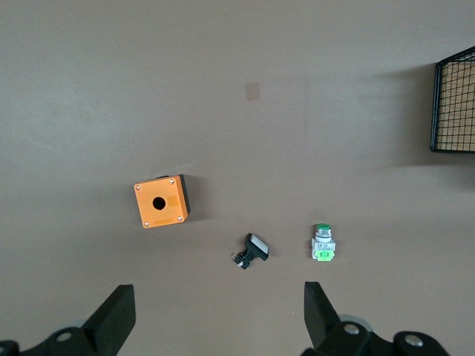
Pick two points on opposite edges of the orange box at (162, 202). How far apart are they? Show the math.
Physical size ≈ 7.9 cm
Endpoints: (158, 178), (167, 224)
Size in the image = sqrt((167 - 158)^2 + (224 - 178)^2) = 47 px
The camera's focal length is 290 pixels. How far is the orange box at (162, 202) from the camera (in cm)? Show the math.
Depth = focal length * physical size / size in the image = 290 * 7.9 / 47 = 48.7 cm
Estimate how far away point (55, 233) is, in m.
0.558
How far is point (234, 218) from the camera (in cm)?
54.8
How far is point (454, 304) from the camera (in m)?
0.567
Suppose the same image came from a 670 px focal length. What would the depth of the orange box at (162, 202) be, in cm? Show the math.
Depth = focal length * physical size / size in the image = 670 * 7.9 / 47 = 112.6 cm
